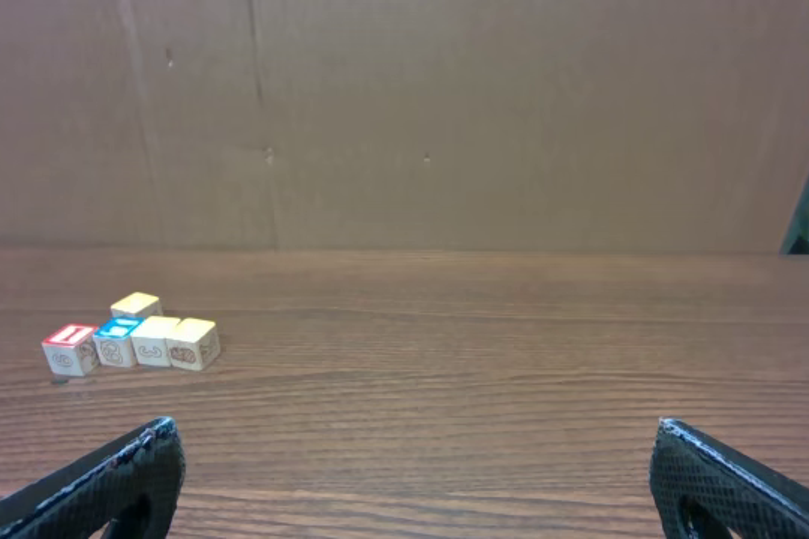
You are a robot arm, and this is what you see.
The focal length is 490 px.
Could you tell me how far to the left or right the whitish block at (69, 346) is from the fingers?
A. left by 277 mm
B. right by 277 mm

A

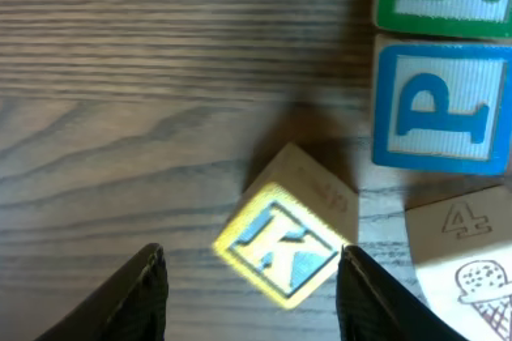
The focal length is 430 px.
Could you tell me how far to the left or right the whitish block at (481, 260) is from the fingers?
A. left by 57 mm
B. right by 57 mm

B

